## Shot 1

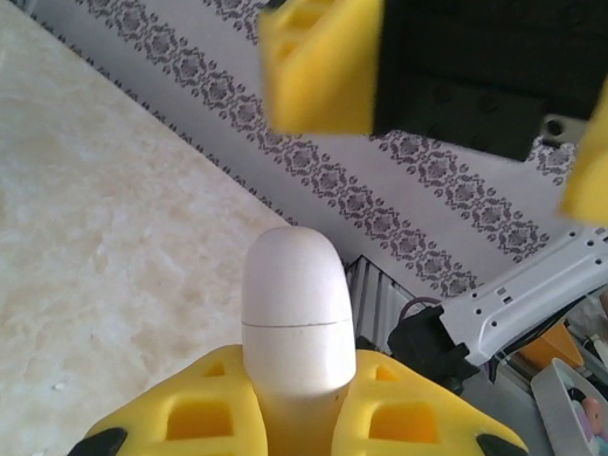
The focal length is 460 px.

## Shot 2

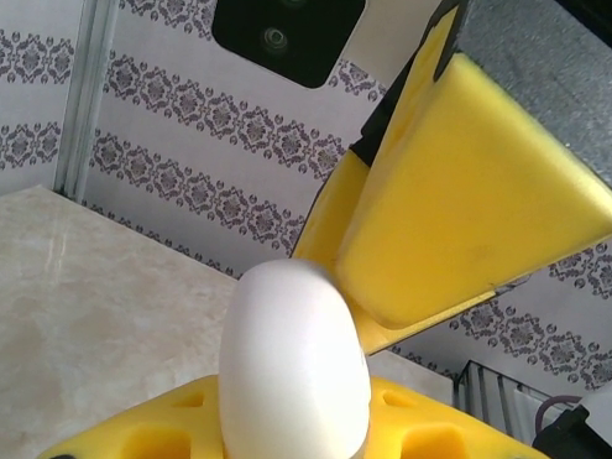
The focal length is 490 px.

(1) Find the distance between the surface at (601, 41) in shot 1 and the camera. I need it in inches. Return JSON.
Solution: {"result_in": 5.2}
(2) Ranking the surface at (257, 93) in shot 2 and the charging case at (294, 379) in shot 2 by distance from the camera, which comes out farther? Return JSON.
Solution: {"result": "surface at (257, 93) in shot 2"}
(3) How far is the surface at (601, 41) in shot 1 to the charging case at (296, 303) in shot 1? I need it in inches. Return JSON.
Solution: {"result_in": 4.8}
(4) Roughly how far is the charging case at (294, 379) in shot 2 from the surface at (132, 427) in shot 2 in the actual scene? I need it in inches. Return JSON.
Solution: {"result_in": 1.0}
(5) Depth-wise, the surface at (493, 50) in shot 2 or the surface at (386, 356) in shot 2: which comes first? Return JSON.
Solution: {"result": "surface at (493, 50) in shot 2"}
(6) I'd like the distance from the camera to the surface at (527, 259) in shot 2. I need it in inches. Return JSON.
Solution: {"result_in": 2.8}
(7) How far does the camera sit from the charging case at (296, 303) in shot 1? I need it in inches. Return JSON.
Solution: {"result_in": 3.2}
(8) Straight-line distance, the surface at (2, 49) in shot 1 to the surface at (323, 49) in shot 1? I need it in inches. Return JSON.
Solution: {"result_in": 25.2}
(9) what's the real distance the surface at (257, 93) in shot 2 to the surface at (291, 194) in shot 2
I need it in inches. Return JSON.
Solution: {"result_in": 6.3}
